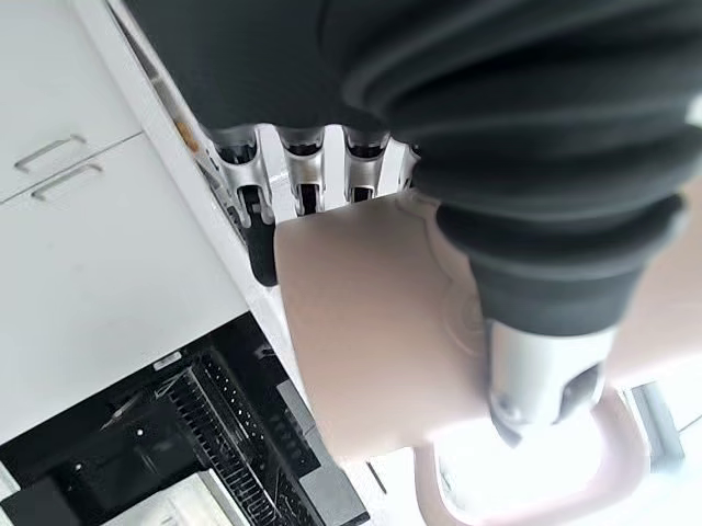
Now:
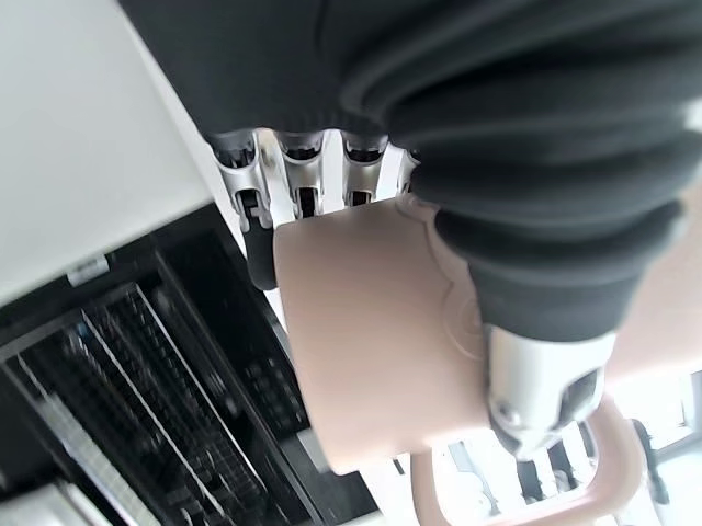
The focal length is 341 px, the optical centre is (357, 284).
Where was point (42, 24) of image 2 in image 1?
[144, 221]
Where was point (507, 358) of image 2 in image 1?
moved
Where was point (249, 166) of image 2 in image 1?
on the gripper
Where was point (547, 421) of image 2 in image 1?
on the gripper
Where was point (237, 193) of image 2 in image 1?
on the gripper
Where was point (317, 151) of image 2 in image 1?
on the gripper
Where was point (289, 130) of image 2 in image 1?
on the gripper
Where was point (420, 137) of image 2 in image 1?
on the gripper
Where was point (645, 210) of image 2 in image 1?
on the gripper
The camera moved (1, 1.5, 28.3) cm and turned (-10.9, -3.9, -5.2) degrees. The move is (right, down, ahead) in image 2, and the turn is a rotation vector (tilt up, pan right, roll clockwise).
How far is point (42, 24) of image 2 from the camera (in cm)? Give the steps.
Same point in image 1: (144, 221)
Lens distortion: too large to triangulate
Estimated depth ≈ 39.1 cm
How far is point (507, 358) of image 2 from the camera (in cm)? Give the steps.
Same point in image 1: it moved, so can't triangulate
Estimated depth ≈ 8.7 cm
